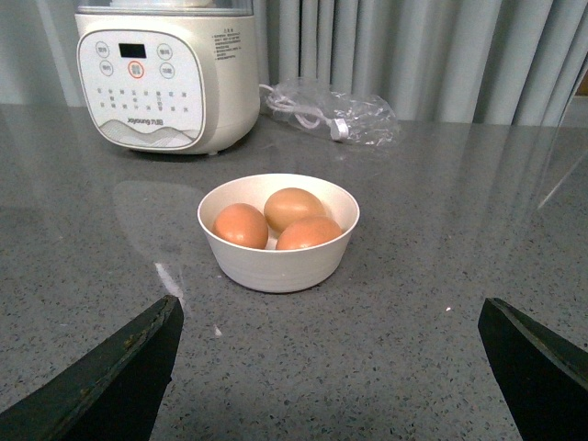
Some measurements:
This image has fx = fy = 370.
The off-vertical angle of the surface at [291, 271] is 14°.
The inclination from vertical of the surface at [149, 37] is 0°.
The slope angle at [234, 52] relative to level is 86°.
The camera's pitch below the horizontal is 30°.
